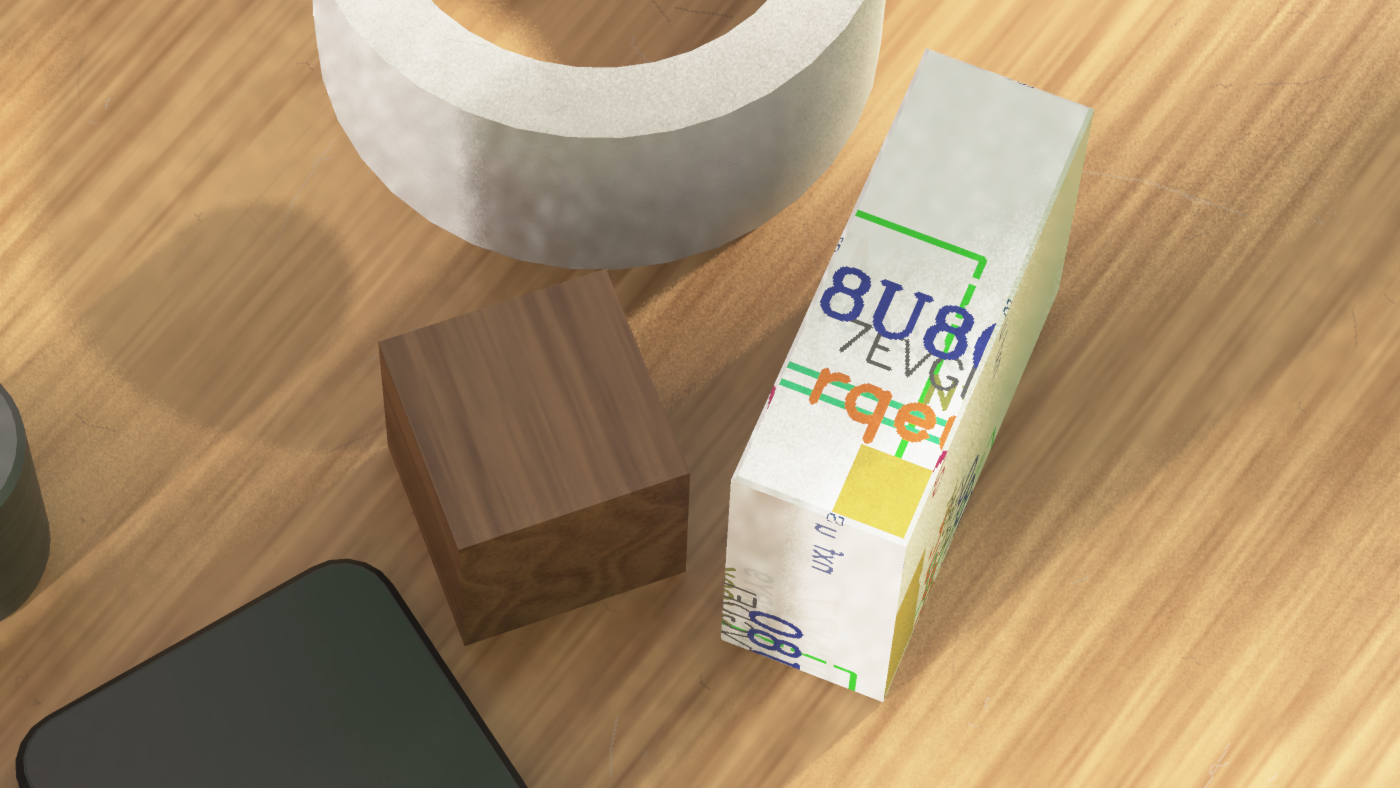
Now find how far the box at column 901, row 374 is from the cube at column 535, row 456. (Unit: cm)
~6.4 cm.

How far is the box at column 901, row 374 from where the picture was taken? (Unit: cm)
~74.1 cm.

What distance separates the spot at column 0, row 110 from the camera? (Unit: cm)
~83.4 cm.

